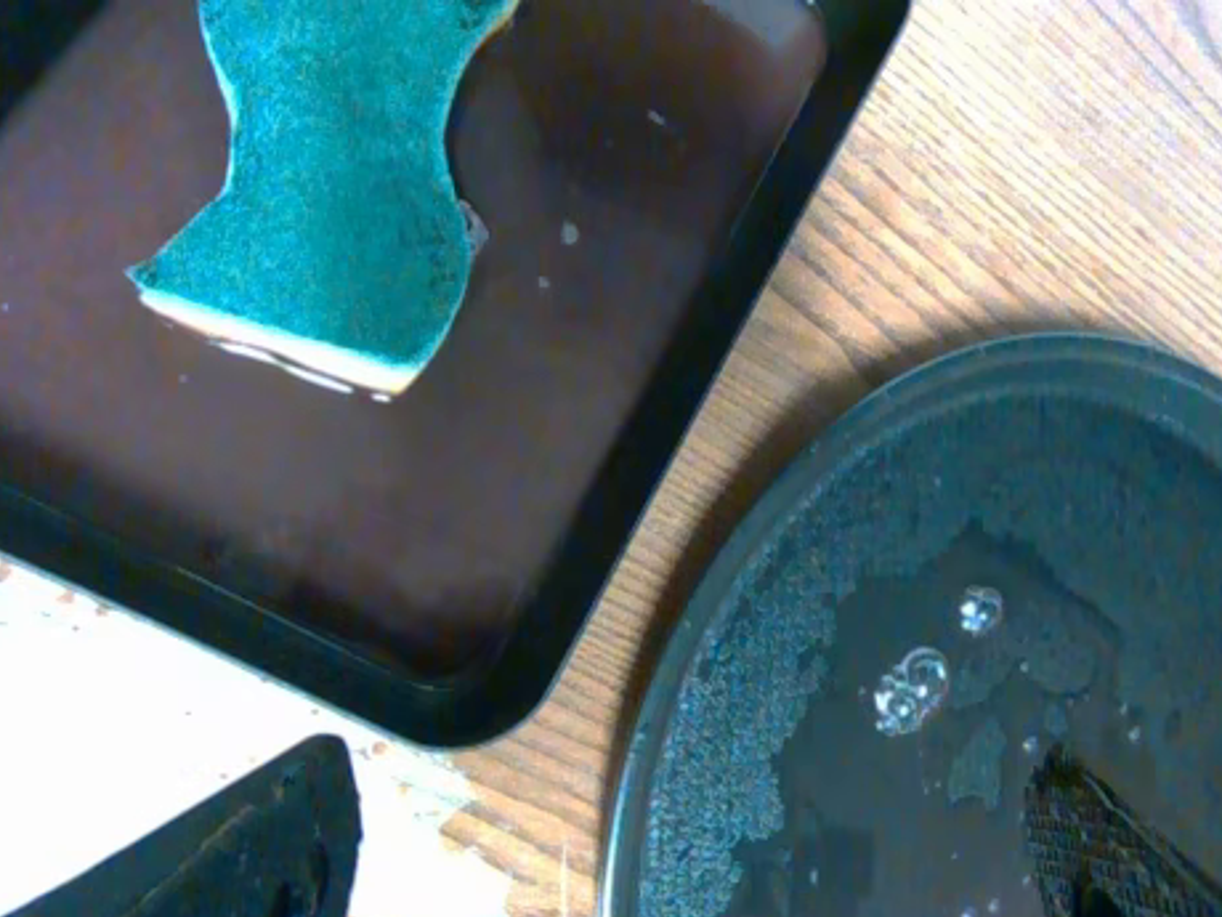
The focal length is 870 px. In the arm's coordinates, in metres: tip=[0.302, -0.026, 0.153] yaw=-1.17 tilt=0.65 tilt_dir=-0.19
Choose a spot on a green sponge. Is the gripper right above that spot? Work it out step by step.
Green sponge: pixel (312, 269)
Where the gripper would land: (470, 635)
Offset right in the picture ≈ -0.044 m
Offset up in the picture ≈ 0.090 m
Picture right, in the arm's axes = (cos(yaw), sin(yaw)) = (cos(-1.17), sin(-1.17)) = (0.390, -0.921)
Picture up, in the arm's axes = (-sin(yaw), cos(yaw)) = (0.921, 0.390)
Move = offset right × picture right + offset up × picture up = -0.044 × (0.390, -0.921) + 0.090 × (0.921, 0.390) = (0.066, 0.076) m
New position = tip + move = (0.302, -0.026) + (0.066, 0.076) = (0.368, 0.050) m
Distance to move = √(0.066² + 0.076²) = 0.101 m
Lined up (within 0.02 m)? 0.101 ≥ 0.02, so no
